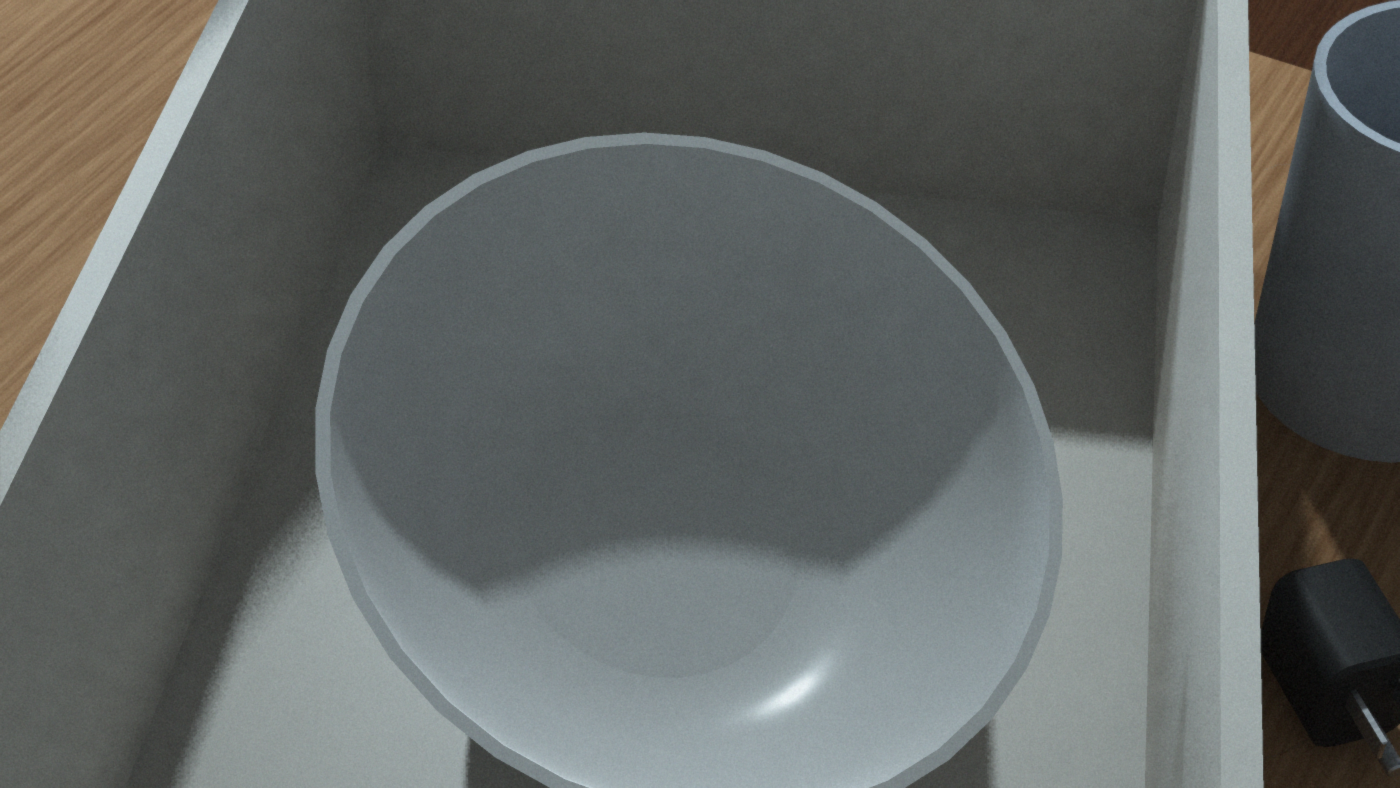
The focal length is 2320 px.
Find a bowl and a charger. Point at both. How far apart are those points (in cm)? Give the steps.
Bowl: pixel (687, 473), depth: about 53.2 cm
Charger: pixel (1337, 655), depth: about 55.5 cm
Gap in the image plane: about 16.1 cm
Depth gap = 55.5 - 53.2 = 2.3 cm
Distance = sqrt(gap in the image plane^2 + depth gap^2) = sqrt(16.1^2 + 2.3^2) = 16.3 cm
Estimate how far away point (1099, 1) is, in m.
0.658
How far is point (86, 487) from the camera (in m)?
0.518
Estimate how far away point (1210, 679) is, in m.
0.456
